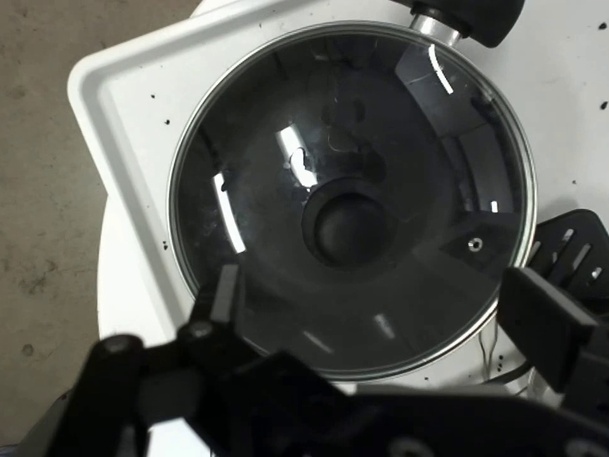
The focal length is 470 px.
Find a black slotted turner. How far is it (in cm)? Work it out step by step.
Position in the image: (573, 254)
Opposite edges: (550, 219), (596, 297)
Span in the image = √((596 − 550)² + (297 − 219)²) = 91 px
True span ≈ 7.8 cm
Depth = focal length × true span / span in the image = 470 × 7.8 / 91 = 40.3 cm
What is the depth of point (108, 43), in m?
1.220
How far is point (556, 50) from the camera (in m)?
0.395
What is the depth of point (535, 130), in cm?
41.1
